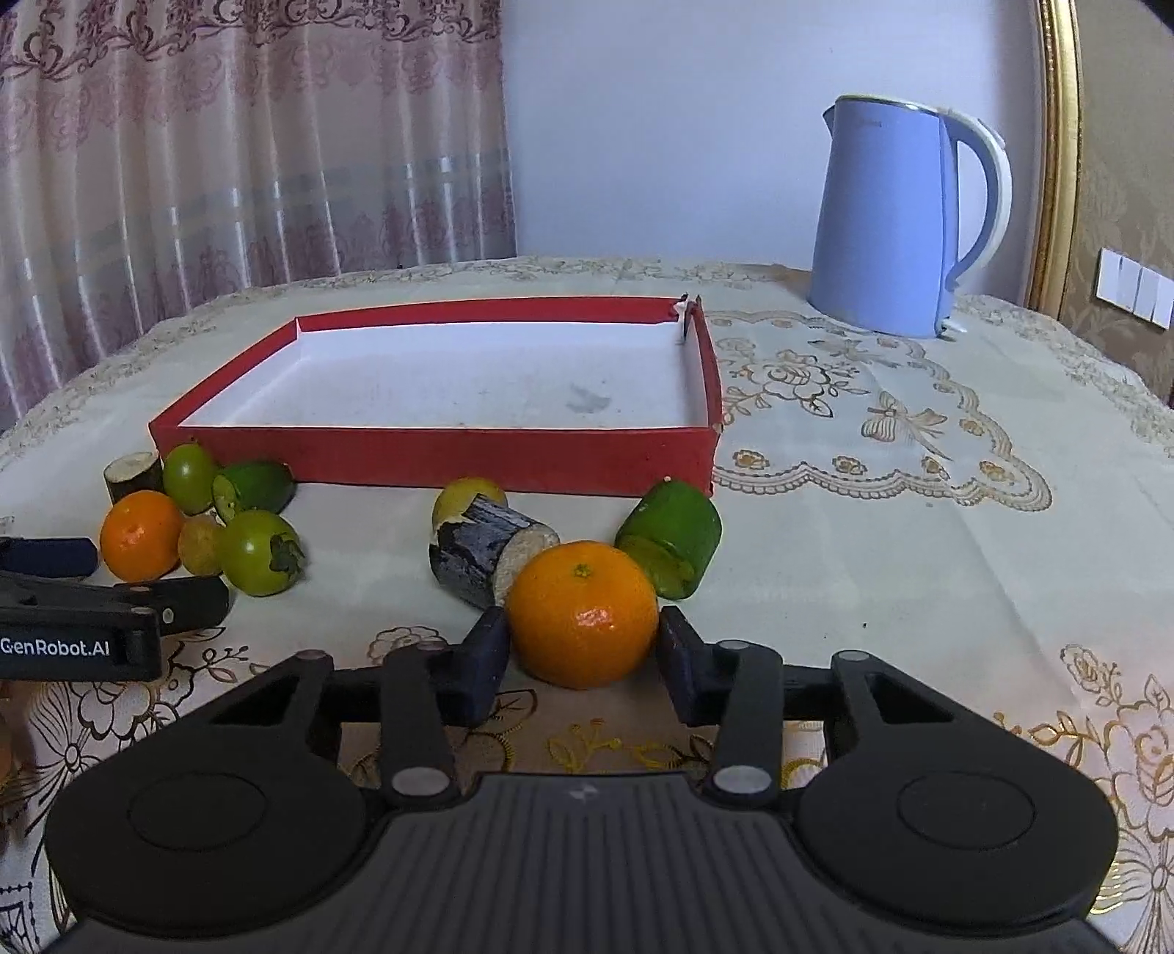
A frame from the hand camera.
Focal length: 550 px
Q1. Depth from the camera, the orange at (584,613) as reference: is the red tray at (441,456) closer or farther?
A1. farther

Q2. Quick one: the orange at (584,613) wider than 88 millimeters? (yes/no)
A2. No

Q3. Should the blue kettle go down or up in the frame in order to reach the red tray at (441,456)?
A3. down

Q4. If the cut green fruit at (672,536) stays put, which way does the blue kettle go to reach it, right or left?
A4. left

